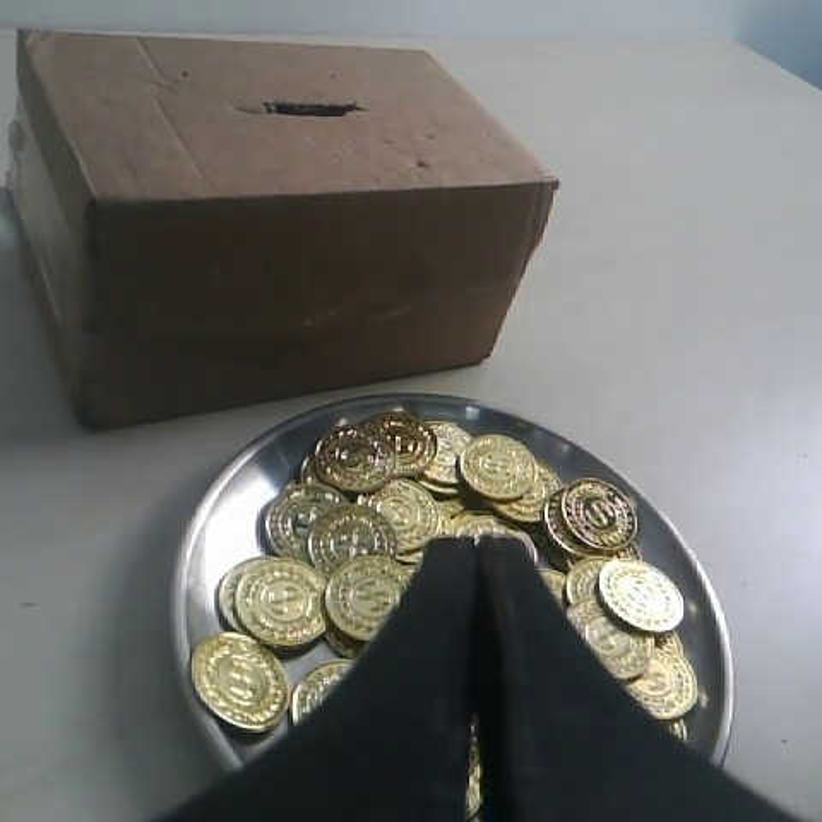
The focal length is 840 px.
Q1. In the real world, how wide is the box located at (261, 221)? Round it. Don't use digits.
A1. twenty-two centimetres

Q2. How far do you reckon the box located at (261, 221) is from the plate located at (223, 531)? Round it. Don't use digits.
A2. eleven centimetres

